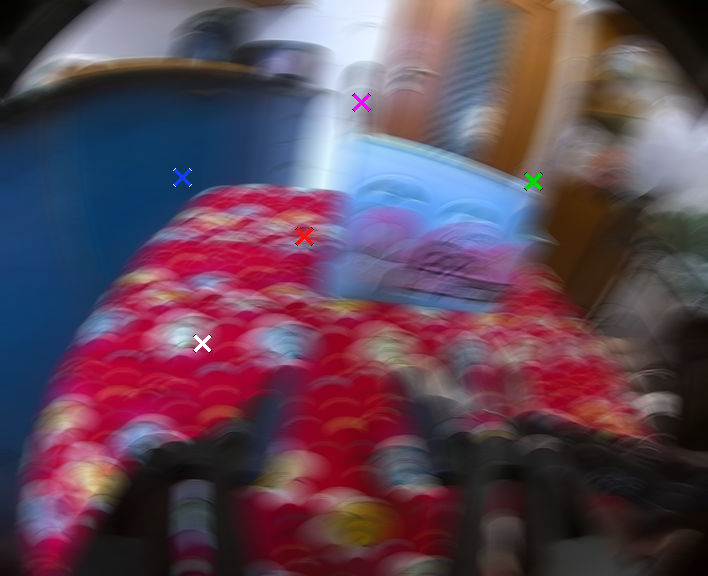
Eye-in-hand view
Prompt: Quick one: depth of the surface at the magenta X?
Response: 176 mm

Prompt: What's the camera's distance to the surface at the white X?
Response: 166 mm

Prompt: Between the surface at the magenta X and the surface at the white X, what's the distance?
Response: 217 mm

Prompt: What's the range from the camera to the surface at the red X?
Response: 320 mm

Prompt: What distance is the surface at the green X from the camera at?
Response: 208 mm

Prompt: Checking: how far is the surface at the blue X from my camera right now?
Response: 503 mm

